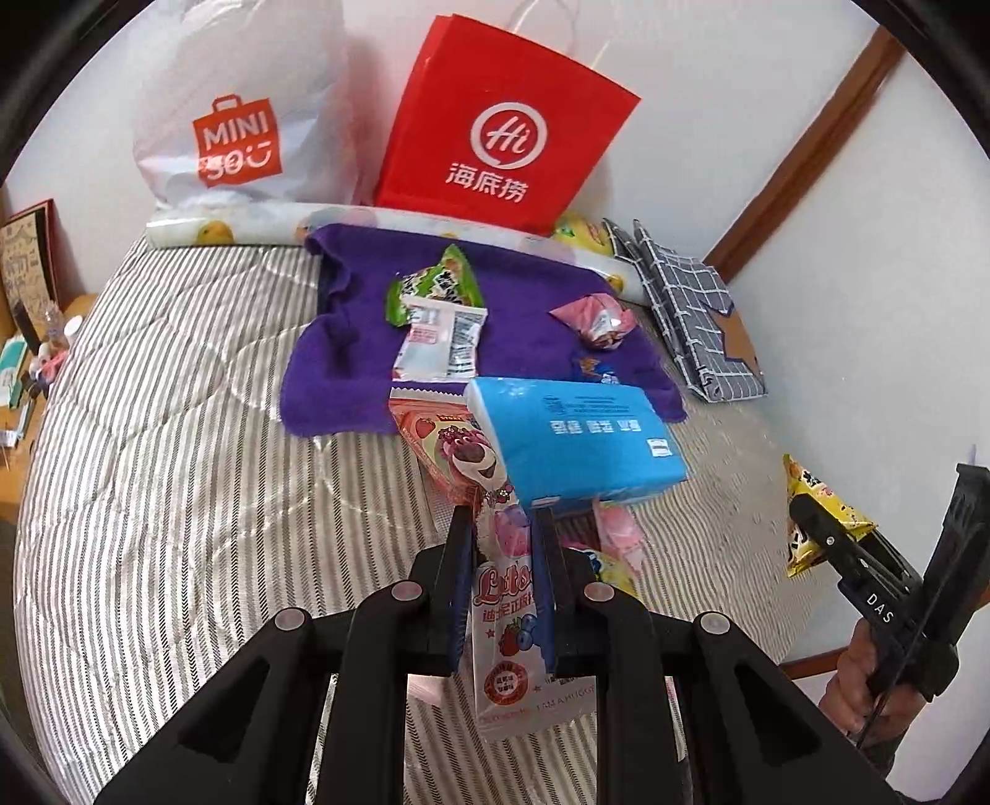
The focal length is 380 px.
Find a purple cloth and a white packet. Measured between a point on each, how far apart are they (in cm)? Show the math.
Purple cloth: at (338, 376), depth ≈ 21.9 cm
White packet: at (438, 350), depth ≈ 27.7 cm
Gap in the image plane ≈ 5.9 cm
Depth gap = 27.7 - 21.9 = 5.8 cm
Distance = √(gap in the image plane² + depth gap²) = √(5.9² + 5.8²) = 8.3 cm
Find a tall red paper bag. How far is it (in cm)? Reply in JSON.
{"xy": [503, 127], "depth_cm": 32.1}
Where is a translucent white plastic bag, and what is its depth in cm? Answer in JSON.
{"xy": [266, 140], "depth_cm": 22.8}
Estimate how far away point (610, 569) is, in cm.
19.1
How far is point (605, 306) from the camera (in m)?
0.365
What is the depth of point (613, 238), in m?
0.563
